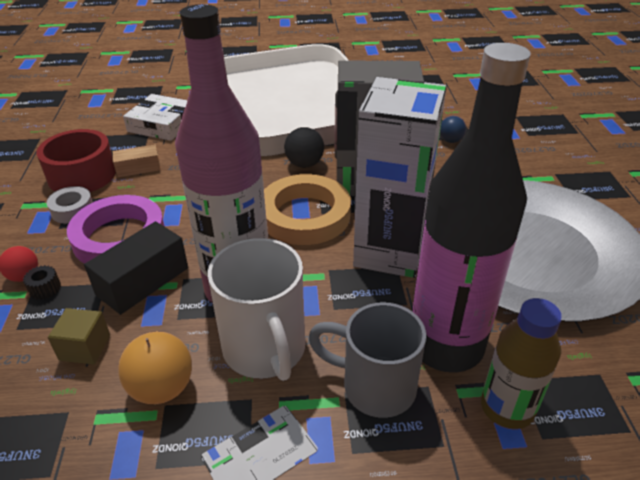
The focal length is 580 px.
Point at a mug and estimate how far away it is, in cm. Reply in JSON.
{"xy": [255, 320], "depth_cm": 49.7}
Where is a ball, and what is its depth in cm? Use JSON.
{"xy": [452, 129], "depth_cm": 84.3}
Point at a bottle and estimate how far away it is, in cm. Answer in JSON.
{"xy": [523, 365], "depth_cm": 45.3}
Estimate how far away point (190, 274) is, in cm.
66.0
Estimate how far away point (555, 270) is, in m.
0.653
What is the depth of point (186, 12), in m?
0.449
